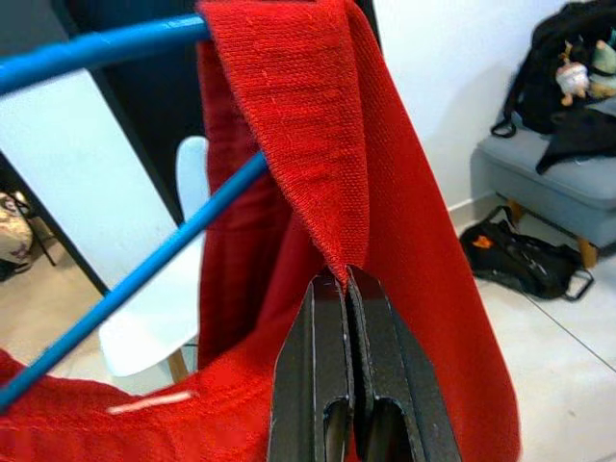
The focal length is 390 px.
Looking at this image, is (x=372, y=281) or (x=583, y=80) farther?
(x=583, y=80)

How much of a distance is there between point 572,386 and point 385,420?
1.13m

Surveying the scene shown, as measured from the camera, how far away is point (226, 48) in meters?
0.09

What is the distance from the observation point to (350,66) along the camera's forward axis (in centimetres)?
10.3

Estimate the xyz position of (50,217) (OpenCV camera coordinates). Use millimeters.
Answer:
(-732, -18, 1114)

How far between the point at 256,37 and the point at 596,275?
1.32 metres

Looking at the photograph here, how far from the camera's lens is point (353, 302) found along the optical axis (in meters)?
0.09

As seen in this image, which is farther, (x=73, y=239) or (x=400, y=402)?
(x=73, y=239)

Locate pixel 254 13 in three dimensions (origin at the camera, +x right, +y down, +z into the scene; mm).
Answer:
(-13, -51, 94)

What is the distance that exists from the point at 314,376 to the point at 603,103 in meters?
1.30

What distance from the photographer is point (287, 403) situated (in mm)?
67

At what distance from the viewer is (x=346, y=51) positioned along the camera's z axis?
102 mm

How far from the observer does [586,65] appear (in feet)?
3.48

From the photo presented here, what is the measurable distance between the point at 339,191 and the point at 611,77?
131.8 cm

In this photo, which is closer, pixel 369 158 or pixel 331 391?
pixel 331 391

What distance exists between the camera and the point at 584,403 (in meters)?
0.90

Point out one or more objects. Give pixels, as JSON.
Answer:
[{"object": "blue hanger bar", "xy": [144, 278]}]

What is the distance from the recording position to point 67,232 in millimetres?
1139
